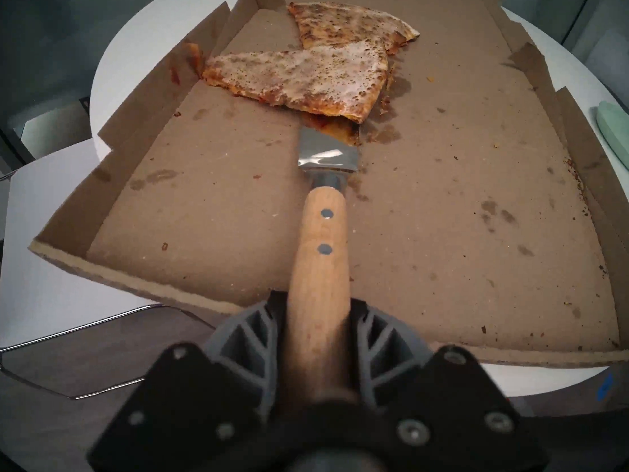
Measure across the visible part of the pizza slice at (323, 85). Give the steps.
Real size ~ 13.8 cm
Edge pixels: (238, 95), (386, 78)
Apparent size = sqrt((386 - 238)**2 + (95 - 78)**2) = 149 px
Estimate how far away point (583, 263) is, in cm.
19.9
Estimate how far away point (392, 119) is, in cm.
25.7
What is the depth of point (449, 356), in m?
0.075
